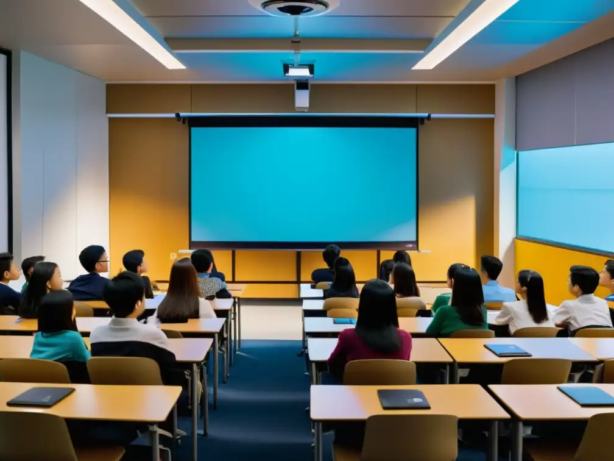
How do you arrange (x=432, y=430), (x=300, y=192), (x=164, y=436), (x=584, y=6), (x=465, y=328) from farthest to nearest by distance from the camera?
(x=300, y=192) → (x=584, y=6) → (x=465, y=328) → (x=164, y=436) → (x=432, y=430)

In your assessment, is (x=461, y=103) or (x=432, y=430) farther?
(x=461, y=103)

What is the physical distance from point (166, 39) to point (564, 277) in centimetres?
529

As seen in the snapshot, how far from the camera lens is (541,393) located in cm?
295

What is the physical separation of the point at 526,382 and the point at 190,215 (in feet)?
22.1

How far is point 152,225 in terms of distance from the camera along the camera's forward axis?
9594 mm

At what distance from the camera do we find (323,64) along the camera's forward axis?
7891 millimetres

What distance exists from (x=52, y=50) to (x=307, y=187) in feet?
12.7

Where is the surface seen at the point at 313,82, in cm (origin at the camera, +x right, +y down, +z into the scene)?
(9, -219, 931)

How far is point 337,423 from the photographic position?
3.03 m

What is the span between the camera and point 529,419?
260cm

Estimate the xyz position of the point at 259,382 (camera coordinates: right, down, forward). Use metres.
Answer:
(-0.42, 1.34, 5.53)

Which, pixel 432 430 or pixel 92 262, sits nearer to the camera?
pixel 432 430

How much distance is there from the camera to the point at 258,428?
4384mm

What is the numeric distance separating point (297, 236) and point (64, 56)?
396cm

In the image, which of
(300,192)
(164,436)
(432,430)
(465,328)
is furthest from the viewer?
(300,192)

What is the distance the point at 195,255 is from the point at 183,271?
134 centimetres

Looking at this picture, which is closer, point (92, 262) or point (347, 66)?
point (92, 262)

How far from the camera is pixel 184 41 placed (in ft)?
22.1

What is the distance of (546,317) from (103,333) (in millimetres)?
3014

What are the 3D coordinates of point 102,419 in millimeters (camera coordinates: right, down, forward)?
(-838, 776, 2579)

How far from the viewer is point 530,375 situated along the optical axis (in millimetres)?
3362

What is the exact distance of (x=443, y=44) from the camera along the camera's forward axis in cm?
670
